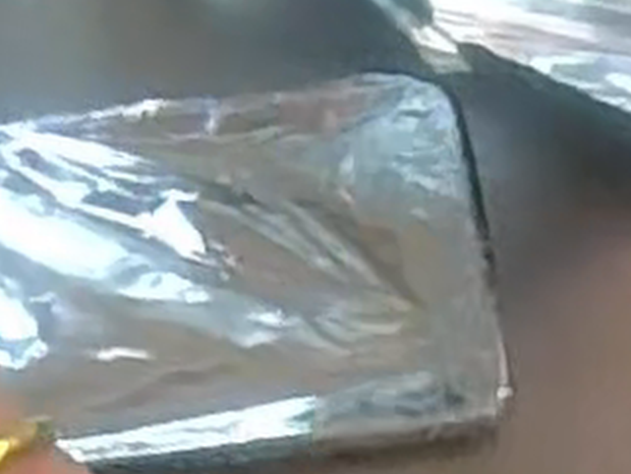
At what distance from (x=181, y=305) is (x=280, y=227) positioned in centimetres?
5.6

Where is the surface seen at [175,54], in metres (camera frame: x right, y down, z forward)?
(-0.072, -0.094, 0.787)

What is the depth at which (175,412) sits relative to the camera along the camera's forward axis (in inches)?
25.32

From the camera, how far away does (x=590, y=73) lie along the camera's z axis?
1.977ft

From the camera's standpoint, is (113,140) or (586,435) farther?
(113,140)

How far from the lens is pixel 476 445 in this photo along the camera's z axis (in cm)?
63.8

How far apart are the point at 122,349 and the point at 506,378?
0.164 metres

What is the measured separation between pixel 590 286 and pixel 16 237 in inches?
9.87

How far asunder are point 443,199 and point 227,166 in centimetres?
9.8

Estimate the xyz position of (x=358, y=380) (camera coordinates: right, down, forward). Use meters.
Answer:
(0.018, 0.060, 0.649)

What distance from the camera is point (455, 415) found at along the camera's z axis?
641 millimetres

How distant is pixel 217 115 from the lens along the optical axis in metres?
0.694

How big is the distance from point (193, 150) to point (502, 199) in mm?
139

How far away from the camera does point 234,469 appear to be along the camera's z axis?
2.113ft

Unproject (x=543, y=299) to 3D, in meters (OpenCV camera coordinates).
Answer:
(0.096, 0.027, 0.657)

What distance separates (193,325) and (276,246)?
0.051 metres

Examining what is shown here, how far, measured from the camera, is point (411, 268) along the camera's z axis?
0.671m

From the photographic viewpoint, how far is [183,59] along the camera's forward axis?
78.8 cm

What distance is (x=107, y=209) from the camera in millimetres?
687
